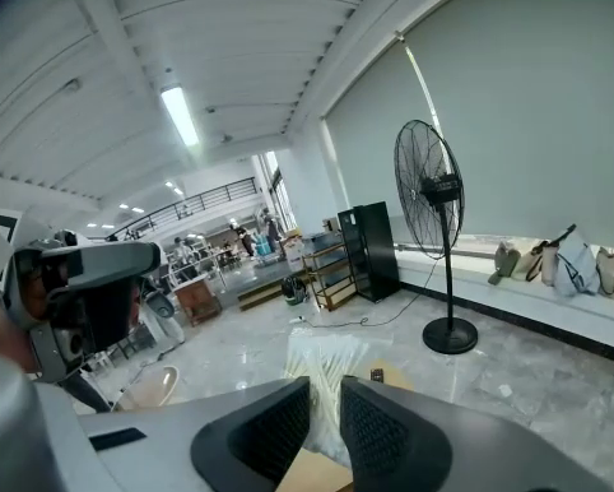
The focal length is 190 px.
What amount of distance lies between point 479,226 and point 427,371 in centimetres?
125.7

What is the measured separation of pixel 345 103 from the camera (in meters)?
2.321

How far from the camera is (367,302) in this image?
208.8 centimetres

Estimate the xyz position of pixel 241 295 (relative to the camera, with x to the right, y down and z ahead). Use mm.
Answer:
(-1245, 889, 3440)

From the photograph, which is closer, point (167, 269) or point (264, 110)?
point (264, 110)

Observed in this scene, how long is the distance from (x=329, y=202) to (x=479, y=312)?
8.739ft

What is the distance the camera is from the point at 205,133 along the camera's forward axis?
2.748 m

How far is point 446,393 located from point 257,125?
417.7 centimetres

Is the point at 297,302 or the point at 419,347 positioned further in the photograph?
the point at 297,302

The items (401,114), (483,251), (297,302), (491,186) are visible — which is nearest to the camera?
(491,186)

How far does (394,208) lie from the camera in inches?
86.20

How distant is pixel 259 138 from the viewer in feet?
11.913

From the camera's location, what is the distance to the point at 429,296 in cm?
172.2

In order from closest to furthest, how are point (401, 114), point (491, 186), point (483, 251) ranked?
point (491, 186), point (483, 251), point (401, 114)

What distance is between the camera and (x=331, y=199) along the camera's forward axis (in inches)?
124.05

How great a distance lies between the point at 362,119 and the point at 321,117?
3.245ft

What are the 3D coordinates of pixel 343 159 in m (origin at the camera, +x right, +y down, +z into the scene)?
(0.530, -1.333, 2.848)

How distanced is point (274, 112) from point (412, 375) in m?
3.840

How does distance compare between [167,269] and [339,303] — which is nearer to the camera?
[339,303]

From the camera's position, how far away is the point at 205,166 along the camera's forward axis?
3302 mm

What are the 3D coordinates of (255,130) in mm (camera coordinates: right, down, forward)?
(-956, -2112, 3314)

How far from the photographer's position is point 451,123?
3.980ft

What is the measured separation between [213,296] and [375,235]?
9.857 ft
